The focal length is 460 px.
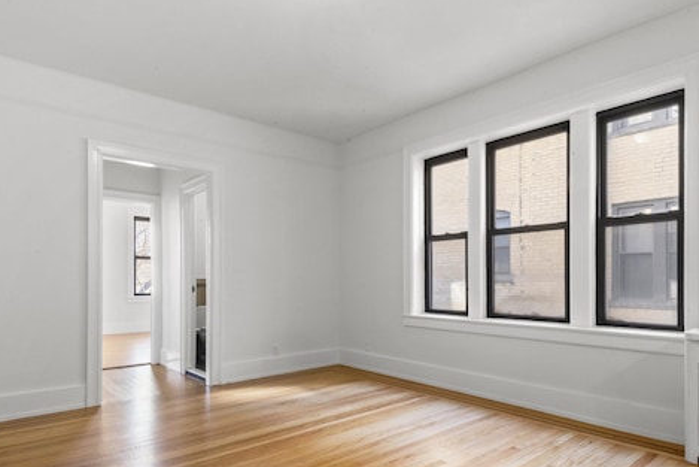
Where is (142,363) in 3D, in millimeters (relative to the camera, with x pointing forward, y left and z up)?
(6122, 2776, -1752)

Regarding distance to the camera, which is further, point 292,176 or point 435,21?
point 292,176

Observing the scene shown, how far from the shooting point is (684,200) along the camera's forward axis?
9.78 ft

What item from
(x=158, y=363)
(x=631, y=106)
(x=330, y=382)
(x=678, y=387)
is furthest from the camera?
(x=158, y=363)

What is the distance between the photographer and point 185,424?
11.5 ft

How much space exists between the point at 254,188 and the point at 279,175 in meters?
0.38

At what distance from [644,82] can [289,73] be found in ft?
8.96

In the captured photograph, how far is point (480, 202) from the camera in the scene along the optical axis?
4.34 metres

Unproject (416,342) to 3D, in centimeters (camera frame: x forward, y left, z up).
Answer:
(482, -72, -118)

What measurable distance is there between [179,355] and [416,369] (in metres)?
2.88

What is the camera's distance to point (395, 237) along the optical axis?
5188mm

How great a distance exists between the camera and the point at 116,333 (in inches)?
377

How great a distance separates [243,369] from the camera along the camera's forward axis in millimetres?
4962

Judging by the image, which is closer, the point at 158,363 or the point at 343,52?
the point at 343,52

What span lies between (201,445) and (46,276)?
6.67 feet

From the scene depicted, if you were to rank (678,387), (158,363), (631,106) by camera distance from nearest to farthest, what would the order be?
(678,387)
(631,106)
(158,363)

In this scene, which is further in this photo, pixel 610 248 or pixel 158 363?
pixel 158 363

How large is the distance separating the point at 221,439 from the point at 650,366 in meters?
3.02

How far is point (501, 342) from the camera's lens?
13.1 feet

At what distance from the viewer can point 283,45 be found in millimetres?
3567

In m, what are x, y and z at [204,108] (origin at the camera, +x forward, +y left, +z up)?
(4.87, 1.49, 1.28)

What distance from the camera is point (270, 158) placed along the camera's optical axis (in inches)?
213

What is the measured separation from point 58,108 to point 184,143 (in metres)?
1.07
